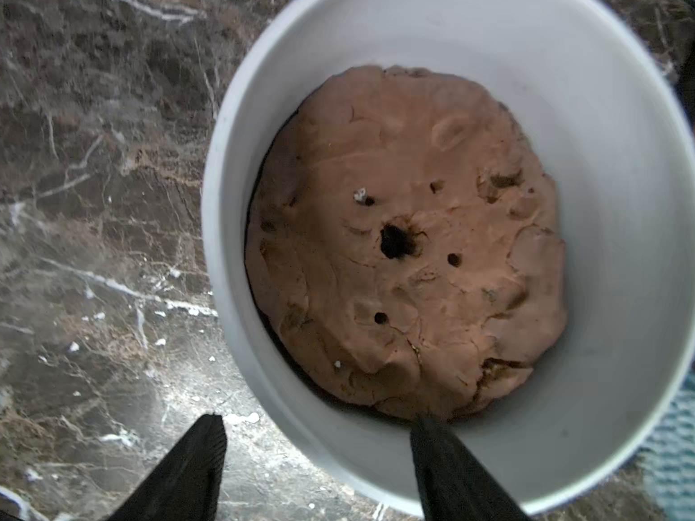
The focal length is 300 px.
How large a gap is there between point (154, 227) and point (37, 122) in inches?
4.91

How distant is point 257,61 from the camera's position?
0.101 m

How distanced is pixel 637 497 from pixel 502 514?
430 mm

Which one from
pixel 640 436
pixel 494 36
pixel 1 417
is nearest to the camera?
pixel 640 436

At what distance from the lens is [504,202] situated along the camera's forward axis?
0.167 meters

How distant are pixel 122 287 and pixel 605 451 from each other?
1.014ft

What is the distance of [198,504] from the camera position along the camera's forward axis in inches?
3.07

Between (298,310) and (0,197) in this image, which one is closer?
(298,310)

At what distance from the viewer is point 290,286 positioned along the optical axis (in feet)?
0.484

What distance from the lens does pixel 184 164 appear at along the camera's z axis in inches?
9.87

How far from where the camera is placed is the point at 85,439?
8.84 inches

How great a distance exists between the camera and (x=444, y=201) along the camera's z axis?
0.162m

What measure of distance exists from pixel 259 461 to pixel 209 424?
0.212 metres

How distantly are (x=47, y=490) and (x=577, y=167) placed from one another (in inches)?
16.45

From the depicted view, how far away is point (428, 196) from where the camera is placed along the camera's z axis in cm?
16.0

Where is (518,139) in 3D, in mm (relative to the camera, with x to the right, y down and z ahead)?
(91, -61, 172)

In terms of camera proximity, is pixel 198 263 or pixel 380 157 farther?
pixel 198 263

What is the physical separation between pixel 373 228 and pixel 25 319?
0.933 ft

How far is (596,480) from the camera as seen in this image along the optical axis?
0.121m

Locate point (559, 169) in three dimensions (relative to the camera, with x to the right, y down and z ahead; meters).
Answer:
(0.113, -0.046, 0.174)

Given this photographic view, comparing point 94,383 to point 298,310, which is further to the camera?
point 94,383

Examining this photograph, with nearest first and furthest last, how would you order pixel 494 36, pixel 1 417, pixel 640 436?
pixel 640 436, pixel 494 36, pixel 1 417

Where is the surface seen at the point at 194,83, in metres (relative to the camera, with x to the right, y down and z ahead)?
(-0.138, -0.148, 0.255)
